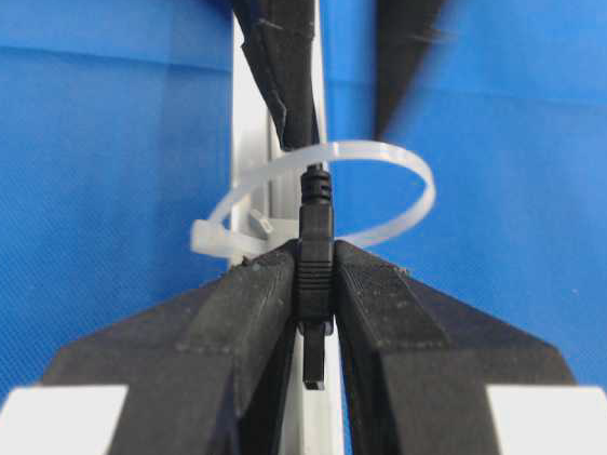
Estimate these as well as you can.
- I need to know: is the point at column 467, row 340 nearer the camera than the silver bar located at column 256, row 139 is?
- Yes.
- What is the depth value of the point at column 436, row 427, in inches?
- 2.5 in.
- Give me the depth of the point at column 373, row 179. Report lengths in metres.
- 0.238 m.
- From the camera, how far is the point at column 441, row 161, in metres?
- 0.248 m.
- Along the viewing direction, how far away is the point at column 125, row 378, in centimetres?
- 7.1 cm.
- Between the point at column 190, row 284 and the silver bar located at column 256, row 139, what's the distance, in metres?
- 0.049 m.
